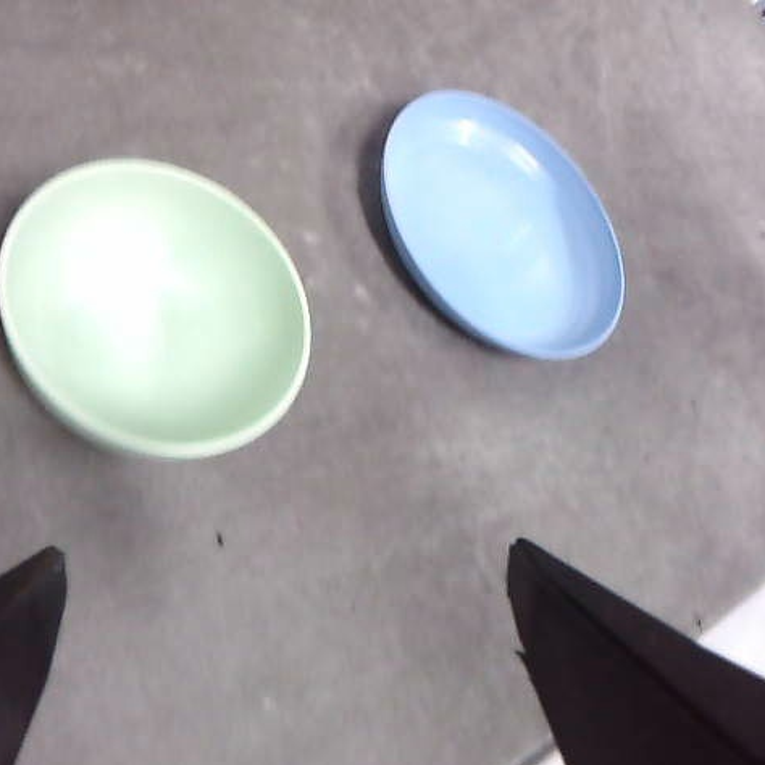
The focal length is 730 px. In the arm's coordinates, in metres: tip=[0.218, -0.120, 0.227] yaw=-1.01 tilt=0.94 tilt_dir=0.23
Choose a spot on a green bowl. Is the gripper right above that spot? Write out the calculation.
Green bowl: at (155, 302)
Spot straight below the gripper: (80, 700)
Offset right in the picture ≈ 0.010 m
Offset up in the picture ≈ 0.181 m
Picture right, in the arm's axes = (cos(yaw), sin(yaw)) = (cos(-1.01), sin(-1.01)) = (0.532, -0.847)
Picture up, in the arm's axes = (-sin(yaw), cos(yaw)) = (0.847, 0.532)
Move = offset right * picture right + offset up * picture up = 0.010 * (0.532, -0.847) + 0.181 * (0.847, 0.532) = (0.159, 0.088) m
Target = tip + move = (0.218, -0.120) + (0.159, 0.088) = (0.377, -0.032) m
Length of the move = sqrt(0.159^2 + 0.088^2) = 0.182 m
Lined up (within 0.02 m)? 0.182 >= 0.02, so no
